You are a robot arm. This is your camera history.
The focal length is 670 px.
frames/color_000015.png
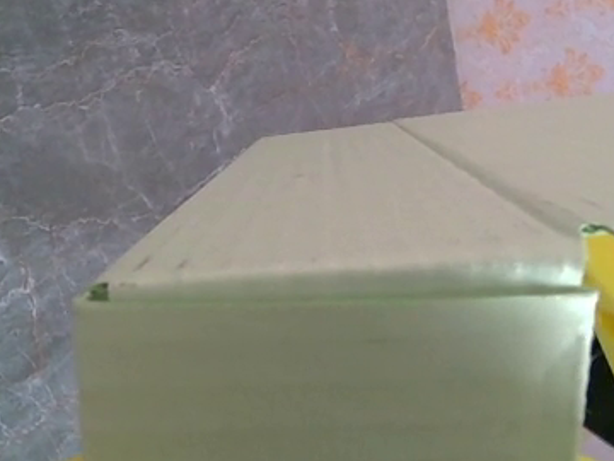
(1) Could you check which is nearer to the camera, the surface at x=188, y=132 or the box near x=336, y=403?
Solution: the box near x=336, y=403
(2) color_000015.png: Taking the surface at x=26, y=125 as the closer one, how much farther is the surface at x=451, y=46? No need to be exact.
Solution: 37 cm
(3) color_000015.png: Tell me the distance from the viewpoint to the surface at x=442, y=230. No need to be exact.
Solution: 6 cm
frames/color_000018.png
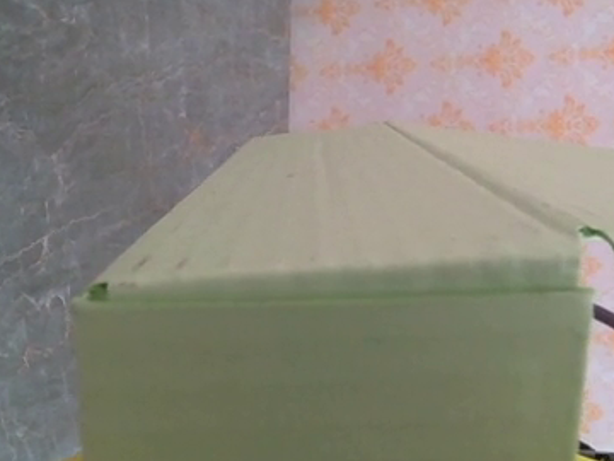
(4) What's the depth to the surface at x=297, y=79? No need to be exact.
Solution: 76 cm
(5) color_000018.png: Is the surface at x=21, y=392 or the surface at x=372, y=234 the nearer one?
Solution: the surface at x=372, y=234
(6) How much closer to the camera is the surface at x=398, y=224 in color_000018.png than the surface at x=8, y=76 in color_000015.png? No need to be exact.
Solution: 20 cm
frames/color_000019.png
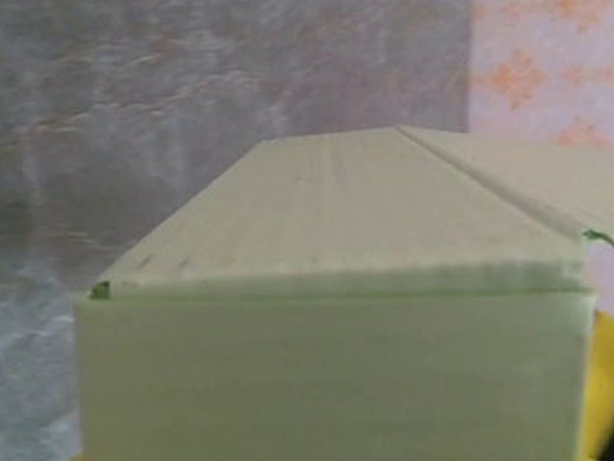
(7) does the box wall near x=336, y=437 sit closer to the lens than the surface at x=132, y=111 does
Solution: yes
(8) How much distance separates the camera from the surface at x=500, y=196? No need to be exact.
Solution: 8 cm
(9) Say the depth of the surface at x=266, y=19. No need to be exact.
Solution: 32 cm
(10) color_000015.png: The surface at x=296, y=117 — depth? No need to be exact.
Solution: 42 cm
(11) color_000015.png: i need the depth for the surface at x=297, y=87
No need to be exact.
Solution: 42 cm
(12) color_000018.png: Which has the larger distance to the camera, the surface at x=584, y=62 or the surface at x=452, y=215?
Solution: the surface at x=584, y=62
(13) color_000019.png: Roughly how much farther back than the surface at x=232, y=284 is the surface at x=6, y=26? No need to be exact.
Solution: 14 cm
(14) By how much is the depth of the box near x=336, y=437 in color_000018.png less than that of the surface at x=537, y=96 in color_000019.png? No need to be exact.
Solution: 61 cm
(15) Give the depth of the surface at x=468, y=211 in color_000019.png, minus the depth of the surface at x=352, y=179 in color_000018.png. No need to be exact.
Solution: -2 cm
